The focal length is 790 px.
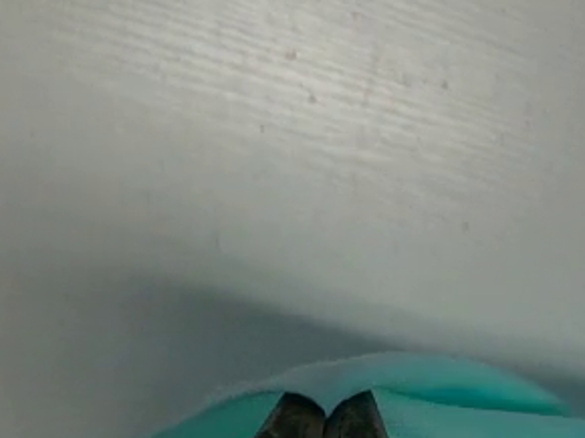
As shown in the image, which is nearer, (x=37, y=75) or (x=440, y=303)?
(x=37, y=75)

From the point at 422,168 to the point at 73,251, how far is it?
0.503 feet

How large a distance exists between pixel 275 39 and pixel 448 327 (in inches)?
5.86

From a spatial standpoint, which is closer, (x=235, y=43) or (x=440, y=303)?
(x=235, y=43)

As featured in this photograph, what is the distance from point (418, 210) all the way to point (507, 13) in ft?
0.307

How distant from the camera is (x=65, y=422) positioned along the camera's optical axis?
347mm

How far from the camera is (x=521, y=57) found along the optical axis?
351 mm

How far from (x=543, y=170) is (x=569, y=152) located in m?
0.015

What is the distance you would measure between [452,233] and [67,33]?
18.1 cm

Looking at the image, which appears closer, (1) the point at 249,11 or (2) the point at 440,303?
(1) the point at 249,11

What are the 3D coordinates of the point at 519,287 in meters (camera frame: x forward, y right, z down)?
(0.363, 0.106, 0.032)

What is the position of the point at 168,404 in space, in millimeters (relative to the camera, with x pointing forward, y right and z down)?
(351, -55, 83)

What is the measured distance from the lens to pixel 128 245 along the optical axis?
1.120ft

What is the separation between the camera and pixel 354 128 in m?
0.346

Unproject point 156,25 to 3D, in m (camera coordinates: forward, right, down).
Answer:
(0.333, -0.054, -0.077)

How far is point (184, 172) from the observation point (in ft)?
1.118

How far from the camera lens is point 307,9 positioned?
0.339m

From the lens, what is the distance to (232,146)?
342mm

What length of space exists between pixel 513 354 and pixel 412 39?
0.498 feet

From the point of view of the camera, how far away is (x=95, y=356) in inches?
13.58

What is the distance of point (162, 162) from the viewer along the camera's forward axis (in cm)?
34.0
